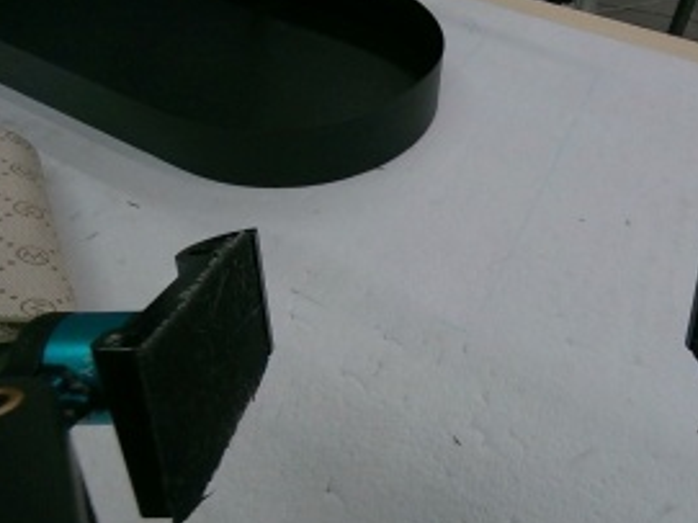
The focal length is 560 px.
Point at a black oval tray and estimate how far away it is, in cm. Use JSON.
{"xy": [266, 81], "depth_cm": 29.4}
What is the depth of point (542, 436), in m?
0.17
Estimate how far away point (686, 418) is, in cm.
18.0
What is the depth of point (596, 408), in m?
0.18
